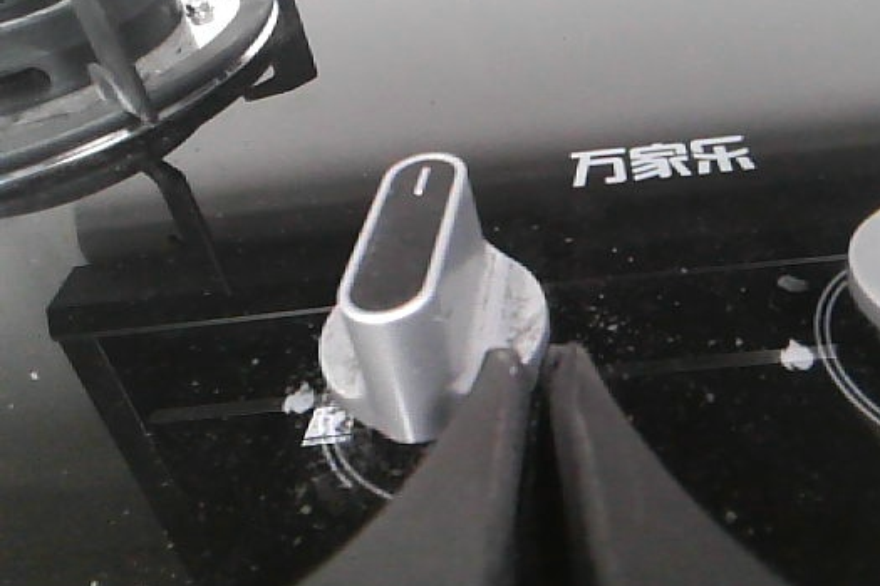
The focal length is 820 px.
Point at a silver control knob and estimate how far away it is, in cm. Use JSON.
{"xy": [428, 290], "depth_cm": 13.0}
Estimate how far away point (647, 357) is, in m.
0.166
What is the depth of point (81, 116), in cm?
26.2
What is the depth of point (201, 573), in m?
0.141
